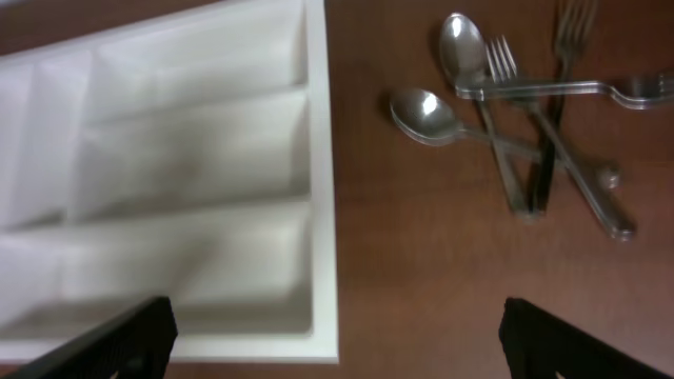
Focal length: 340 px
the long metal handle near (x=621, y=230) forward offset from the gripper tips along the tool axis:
15.2 cm
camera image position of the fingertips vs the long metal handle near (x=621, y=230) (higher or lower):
lower
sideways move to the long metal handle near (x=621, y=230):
21.9 cm to the right
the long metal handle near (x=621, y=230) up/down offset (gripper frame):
6.5 cm down
